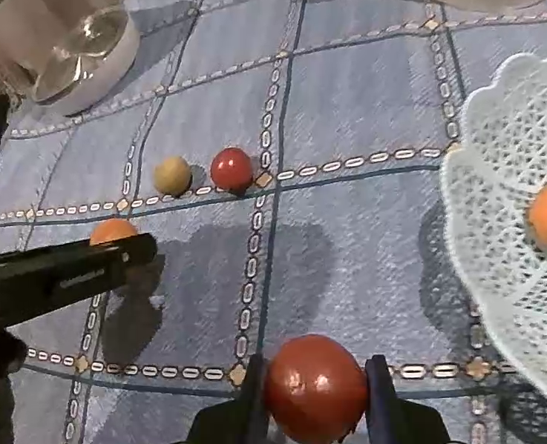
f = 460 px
Q: Report the depth value at point (423, 158). (Unit: mm)
A: 262 mm, roughly.
Q: Compare the depth of point (278, 242) and point (235, 21). Which is farther?
A: Point (235, 21) is further.
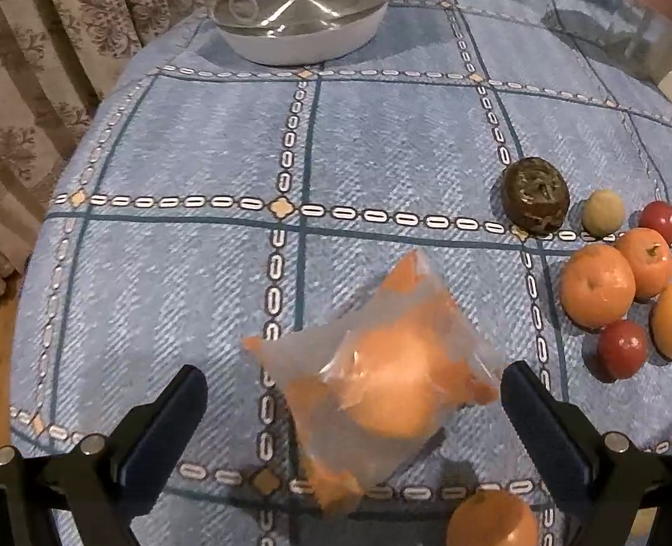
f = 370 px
Q: Report the depth value at point (237, 479). (Unit: mm)
A: 134 mm, roughly.
Q: Compare the depth of point (111, 110) and point (117, 328). Which is farther?
A: Point (111, 110) is further.
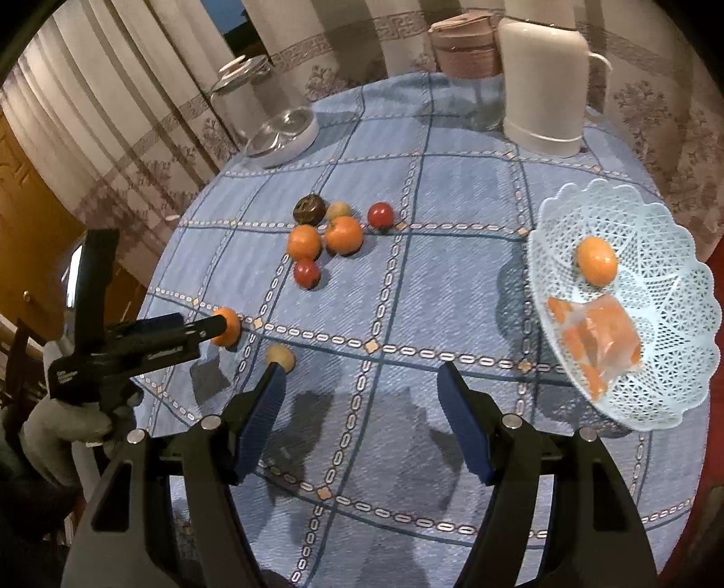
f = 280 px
Q: Report the depth value at point (453, 262). (Unit: mm)
A: 243 mm, roughly.
Q: Compare the depth of point (328, 358) and point (583, 331). Which is farther?
A: Point (328, 358) is further.
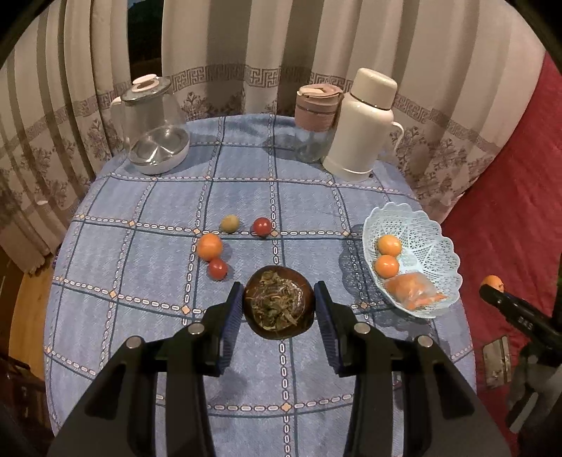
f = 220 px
Q: Report the depth value at point (185, 248). (Unit: mm)
A: 317 mm, roughly.
Q: Compare the depth of point (363, 177) and point (441, 197). Which is farther?
A: Point (441, 197) is further.
